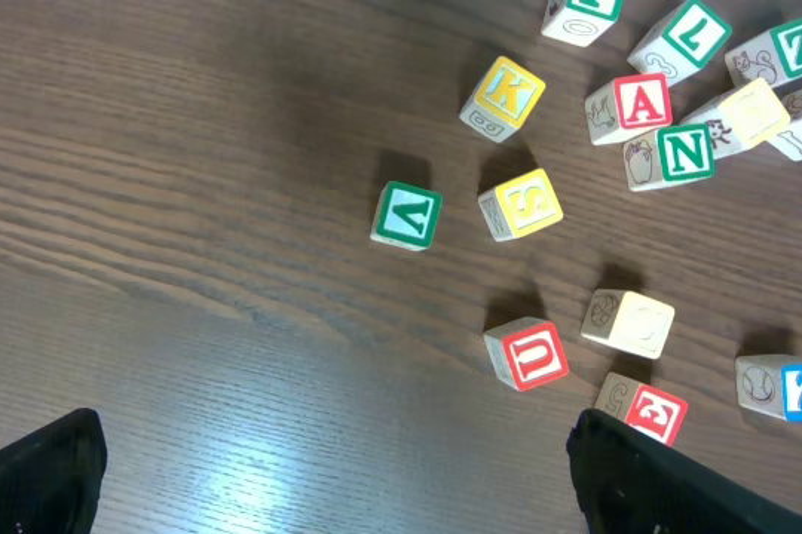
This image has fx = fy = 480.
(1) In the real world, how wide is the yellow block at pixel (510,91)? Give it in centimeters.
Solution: 3.1 cm.
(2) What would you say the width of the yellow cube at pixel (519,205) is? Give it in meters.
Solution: 0.038 m.
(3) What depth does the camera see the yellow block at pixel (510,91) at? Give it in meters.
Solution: 0.259 m.
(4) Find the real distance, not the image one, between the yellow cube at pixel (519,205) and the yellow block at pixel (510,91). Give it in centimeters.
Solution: 6.2 cm.
